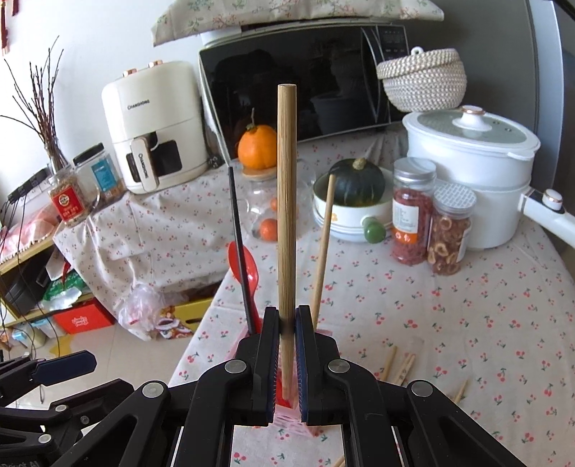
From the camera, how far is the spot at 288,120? I'd estimate 9.1cm.
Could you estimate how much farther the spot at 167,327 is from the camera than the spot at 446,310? Just about 39.3cm.
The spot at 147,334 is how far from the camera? Roughly 68.7cm from the viewpoint.
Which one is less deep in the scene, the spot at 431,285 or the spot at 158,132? Going with the spot at 431,285.
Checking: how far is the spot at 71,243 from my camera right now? Looks like 53.1cm.
